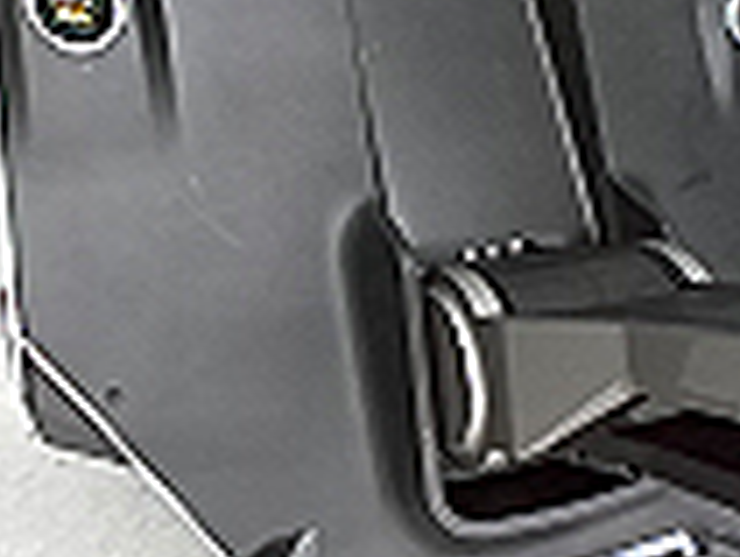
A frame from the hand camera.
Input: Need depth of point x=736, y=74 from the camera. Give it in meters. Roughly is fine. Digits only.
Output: 0.54
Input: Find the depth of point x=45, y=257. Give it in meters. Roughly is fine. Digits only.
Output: 0.38
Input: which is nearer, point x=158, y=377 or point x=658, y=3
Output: point x=158, y=377
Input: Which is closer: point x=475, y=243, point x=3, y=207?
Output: point x=3, y=207
